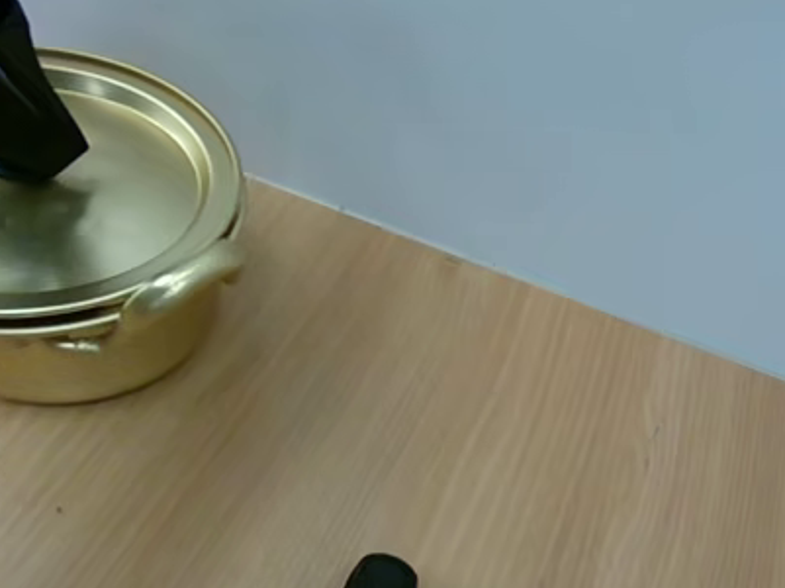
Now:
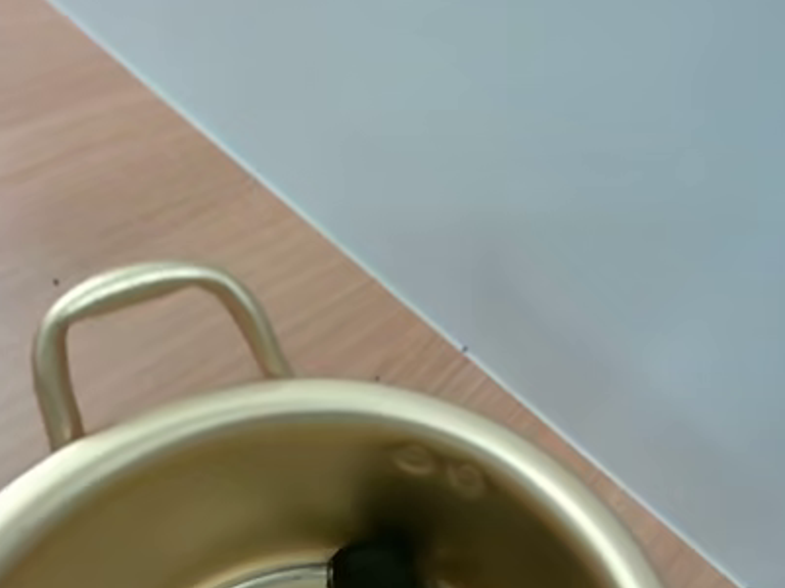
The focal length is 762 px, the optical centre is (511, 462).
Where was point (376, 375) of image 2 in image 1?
hidden
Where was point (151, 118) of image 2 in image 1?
out of view
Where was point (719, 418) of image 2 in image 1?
[268, 96]
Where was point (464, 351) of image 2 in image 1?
hidden
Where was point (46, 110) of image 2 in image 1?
out of view
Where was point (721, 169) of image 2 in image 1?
out of view
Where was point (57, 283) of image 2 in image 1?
out of view
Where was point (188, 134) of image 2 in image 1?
out of view
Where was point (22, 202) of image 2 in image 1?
out of view
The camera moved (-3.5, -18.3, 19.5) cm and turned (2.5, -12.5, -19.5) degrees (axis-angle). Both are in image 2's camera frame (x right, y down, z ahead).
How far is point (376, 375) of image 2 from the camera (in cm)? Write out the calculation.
Same point in image 1: hidden, so can't triangulate
Depth ≈ 28.1 cm
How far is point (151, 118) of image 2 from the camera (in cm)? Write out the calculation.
Same point in image 1: out of view, so can't triangulate
Depth ≈ 33.1 cm
